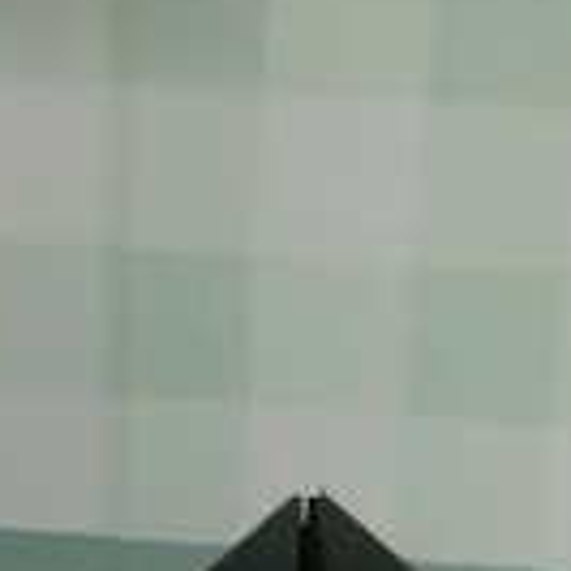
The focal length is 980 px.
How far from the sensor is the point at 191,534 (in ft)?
0.918

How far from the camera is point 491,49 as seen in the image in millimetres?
254

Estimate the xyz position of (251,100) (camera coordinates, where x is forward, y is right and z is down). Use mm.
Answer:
(262, -9, -49)

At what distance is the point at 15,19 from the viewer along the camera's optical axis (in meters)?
0.264

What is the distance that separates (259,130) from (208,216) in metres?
0.027

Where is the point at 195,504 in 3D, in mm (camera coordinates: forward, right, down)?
(278, -26, 63)

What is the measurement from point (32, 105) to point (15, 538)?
0.124 meters

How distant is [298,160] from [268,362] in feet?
0.182

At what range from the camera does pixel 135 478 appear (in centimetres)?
27.9

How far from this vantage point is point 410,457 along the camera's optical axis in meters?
0.271

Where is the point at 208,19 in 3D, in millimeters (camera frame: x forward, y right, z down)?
(260, -20, -69)

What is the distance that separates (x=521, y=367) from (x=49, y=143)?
14.1 cm

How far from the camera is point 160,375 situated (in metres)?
0.274

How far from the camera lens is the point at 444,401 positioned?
26.8cm

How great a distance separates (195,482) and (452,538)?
74mm

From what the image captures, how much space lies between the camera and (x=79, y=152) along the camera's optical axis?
267 mm

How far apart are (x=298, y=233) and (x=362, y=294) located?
24 millimetres

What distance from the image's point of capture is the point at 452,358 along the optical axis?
267 mm
